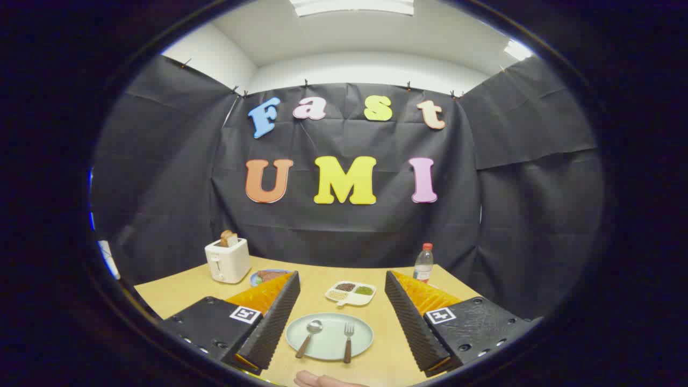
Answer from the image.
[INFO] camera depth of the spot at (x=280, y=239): 932 millimeters.
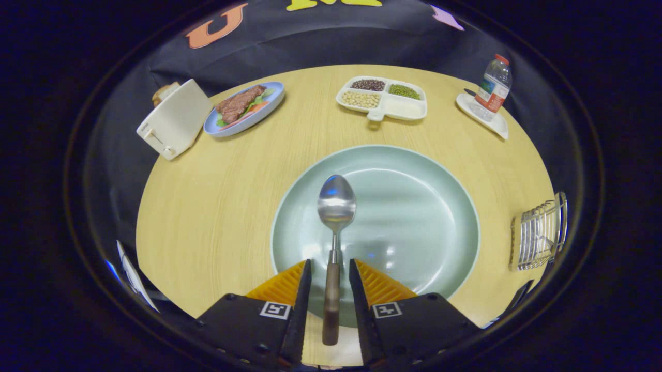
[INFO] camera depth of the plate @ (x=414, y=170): 172 millimeters.
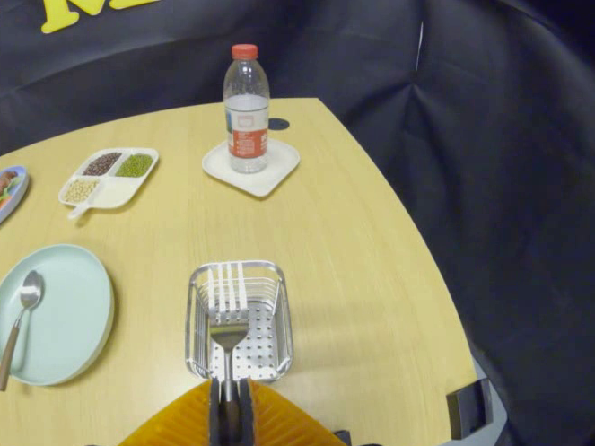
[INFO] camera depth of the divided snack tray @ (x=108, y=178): 404 millimeters.
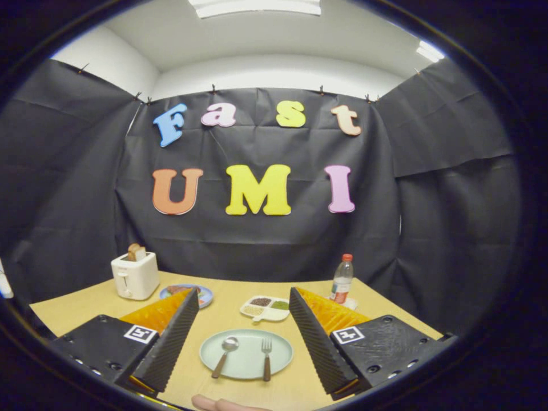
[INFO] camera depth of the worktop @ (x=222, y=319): 436 millimeters.
